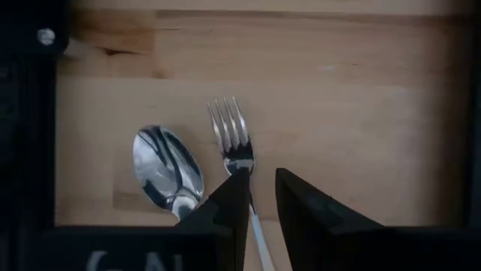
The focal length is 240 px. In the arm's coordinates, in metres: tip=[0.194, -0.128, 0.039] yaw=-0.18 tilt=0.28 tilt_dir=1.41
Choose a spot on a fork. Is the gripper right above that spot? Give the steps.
Fork: pixel (234, 143)
Where the gripper would land: (258, 160)
Gap right in the image ≈ -0.015 m
Gap up in the image ≈ 0.011 m
Image right, in the arm's axes = (cos(yaw), sin(yaw)) = (cos(-0.18), sin(-0.18)) = (0.984, -0.179)
Image up, in the arm's axes = (-sin(yaw), cos(yaw)) = (0.179, 0.984)
Move = gap right × image right + gap up × image up = -0.015 × (0.984, -0.179) + 0.011 × (0.179, 0.984) = (-0.013, 0.014) m
Goal = tip + move = (0.194, -0.128) + (-0.013, 0.014) = (0.181, -0.114) m
Distance to move = √((-0.013)² + 0.014²) = 0.019 m
Lined up (within 0.02 m)? 0.019 < 0.02, so yes
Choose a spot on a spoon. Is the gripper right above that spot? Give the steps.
Spoon: pixel (168, 169)
Where the gripper would land: (258, 160)
Gap right in the image ≈ -0.059 m
Gap up in the image ≈ -0.005 m
Image right, in the arm's axes = (cos(yaw), sin(yaw)) = (cos(-0.18), sin(-0.18)) = (0.984, -0.179)
Image up, in the arm's axes = (-sin(yaw), cos(yaw)) = (0.179, 0.984)
Move = gap right × image right + gap up × image up = -0.059 × (0.984, -0.179) + (-0.005) × (0.179, 0.984) = (-0.059, 0.006) m
Goal = tip + move = (0.194, -0.128) + (-0.059, 0.006) = (0.135, -0.122) m
Distance to move = √((-0.059)² + 0.006²) = 0.059 m
Lined up (within 0.02 m)? 0.059 ≥ 0.02, so no
